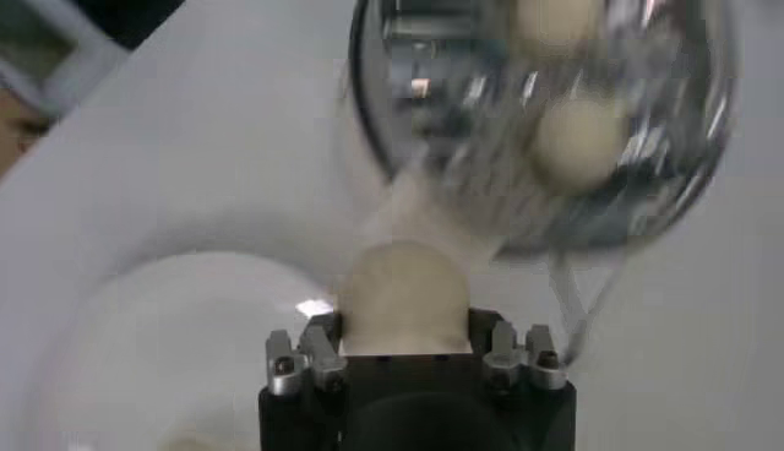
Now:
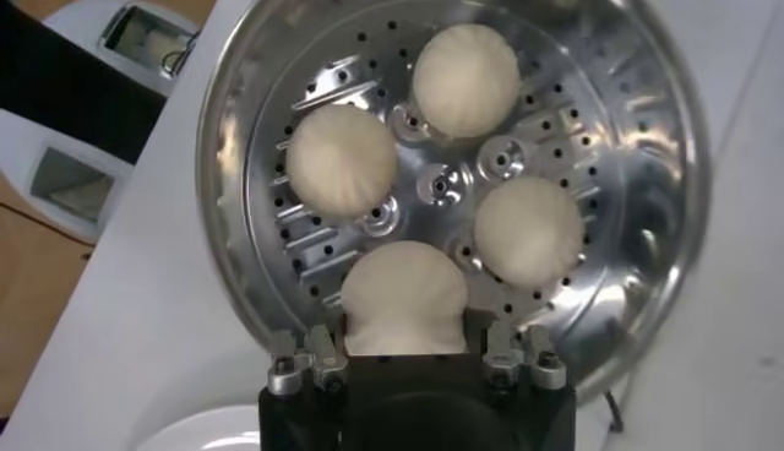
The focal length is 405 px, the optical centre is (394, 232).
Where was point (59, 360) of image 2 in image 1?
[47, 168]
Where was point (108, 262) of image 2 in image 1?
[134, 82]
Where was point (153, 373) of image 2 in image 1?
[156, 209]
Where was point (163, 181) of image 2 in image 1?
[217, 22]
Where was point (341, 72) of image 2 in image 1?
out of view
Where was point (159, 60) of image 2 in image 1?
out of view
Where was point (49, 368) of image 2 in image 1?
[33, 172]
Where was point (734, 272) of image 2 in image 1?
[670, 256]
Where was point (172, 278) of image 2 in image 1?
[201, 119]
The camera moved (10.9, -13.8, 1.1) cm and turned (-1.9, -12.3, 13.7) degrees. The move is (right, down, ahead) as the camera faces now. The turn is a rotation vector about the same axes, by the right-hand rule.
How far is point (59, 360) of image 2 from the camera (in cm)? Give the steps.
In image 1: (47, 168)
Lens distortion: small
Without the rotation = (47, 168) rotated by (1.9, 12.3, -13.7) degrees = (169, 227)
Disparity in y = 227 - 360 = -133 px
Pixels from centre = 227 - 232 = -5 px
Depth = (focal length * move down - pixels from centre * move ahead) / disparity = (405 * (-13.8) - (-5) * 1.1) / (-133) = (-5589 - (-5.5)) / (-133) = -5583.5 / (-133) = 42.0 cm
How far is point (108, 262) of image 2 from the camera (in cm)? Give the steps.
In image 1: (134, 82)
Lens distortion: small
Without the rotation = (134, 82) rotated by (1.9, 12.3, -13.7) degrees = (215, 134)
Disparity in y = 134 - 262 = -128 px
Pixels from centre = 134 - 232 = -98 px
Depth = (focal length * move down - pixels from centre * move ahead) / disparity = (405 * (-13.8) - (-98) * 1.1) / (-128) = (-5589 - (-107.8)) / (-128) = -5481.2 / (-128) = 42.8 cm
